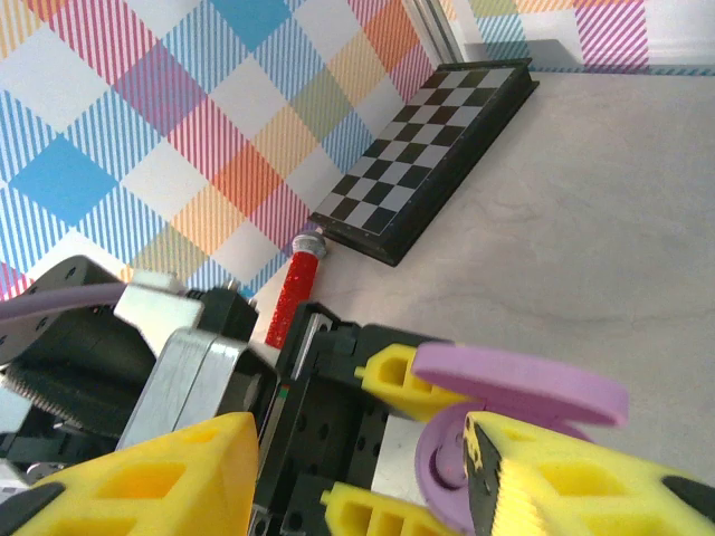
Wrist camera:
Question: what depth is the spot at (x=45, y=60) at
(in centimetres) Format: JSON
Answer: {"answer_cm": 51.5}

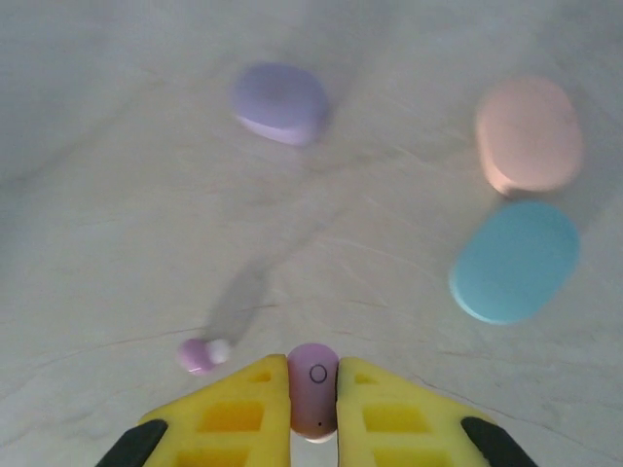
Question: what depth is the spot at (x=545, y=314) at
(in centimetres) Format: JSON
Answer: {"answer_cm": 18.0}

